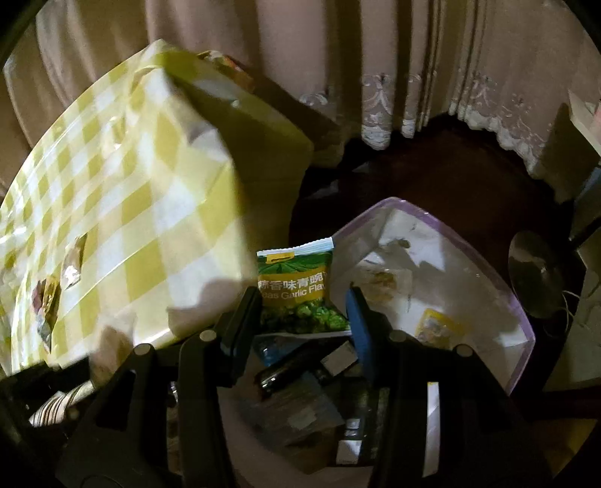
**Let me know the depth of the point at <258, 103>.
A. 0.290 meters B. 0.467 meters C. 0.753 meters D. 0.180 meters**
A

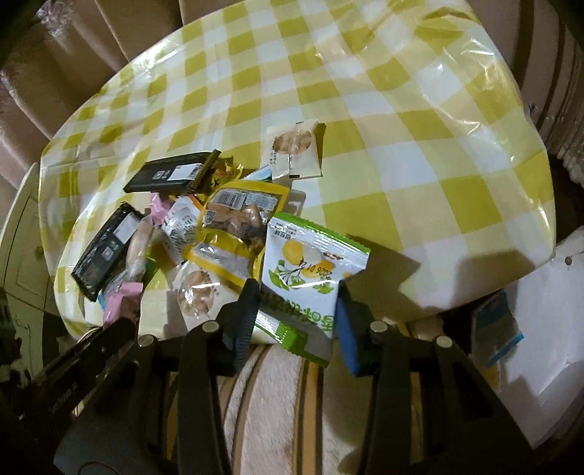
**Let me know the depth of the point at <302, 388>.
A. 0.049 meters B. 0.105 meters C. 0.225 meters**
B

